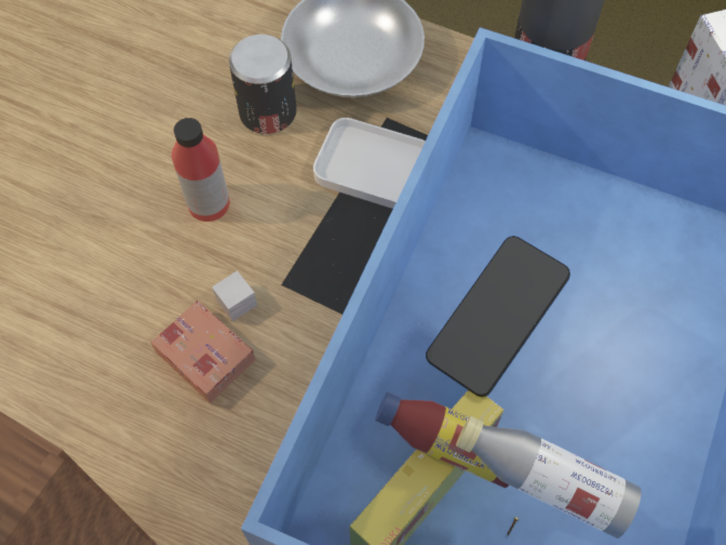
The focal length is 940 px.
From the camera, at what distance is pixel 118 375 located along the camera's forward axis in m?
1.041

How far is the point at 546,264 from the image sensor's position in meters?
0.941

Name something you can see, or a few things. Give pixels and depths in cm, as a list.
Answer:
- bowl [353,44]: 125.0 cm
- bottle [199,172]: 103.6 cm
- box [203,350]: 102.3 cm
- block [234,295]: 104.8 cm

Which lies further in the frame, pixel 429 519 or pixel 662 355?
pixel 662 355

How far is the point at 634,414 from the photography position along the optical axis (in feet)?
3.335

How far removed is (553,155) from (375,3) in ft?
1.043

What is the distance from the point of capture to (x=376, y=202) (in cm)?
114.0

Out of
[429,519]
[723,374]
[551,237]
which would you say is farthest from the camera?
[551,237]

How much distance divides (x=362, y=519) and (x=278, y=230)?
0.392 m

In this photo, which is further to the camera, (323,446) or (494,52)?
(494,52)

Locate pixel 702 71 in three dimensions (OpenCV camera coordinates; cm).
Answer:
(38.3, -22.6, 105.6)

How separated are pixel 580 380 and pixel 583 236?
183 mm

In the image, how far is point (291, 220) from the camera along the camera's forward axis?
1132 mm

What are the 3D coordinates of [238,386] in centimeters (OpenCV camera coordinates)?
(-13.8, 12.6, 103.5)

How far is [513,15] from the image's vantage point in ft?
7.143

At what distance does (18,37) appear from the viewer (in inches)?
49.70

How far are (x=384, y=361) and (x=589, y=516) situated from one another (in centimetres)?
30.9

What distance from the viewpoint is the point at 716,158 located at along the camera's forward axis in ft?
3.466
